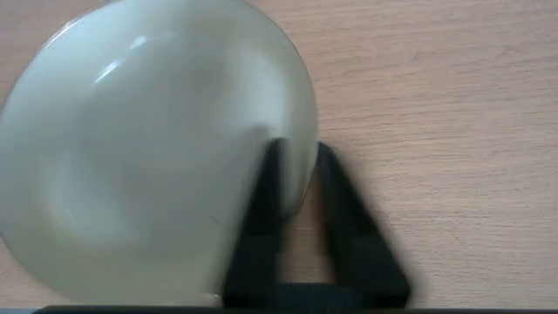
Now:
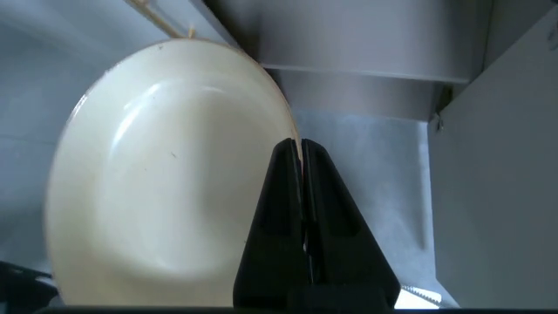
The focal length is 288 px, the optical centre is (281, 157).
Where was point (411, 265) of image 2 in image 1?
out of view
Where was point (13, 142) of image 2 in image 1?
out of view
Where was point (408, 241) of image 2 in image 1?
out of view
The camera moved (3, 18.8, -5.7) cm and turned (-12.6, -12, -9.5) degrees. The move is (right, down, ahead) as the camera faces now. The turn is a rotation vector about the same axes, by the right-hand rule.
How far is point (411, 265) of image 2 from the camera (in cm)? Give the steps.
Match in image 1: out of view, so can't triangulate
Estimated depth: about 85.1 cm
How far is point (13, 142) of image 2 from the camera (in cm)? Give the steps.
Match in image 1: out of view, so can't triangulate
Estimated depth: about 53.3 cm
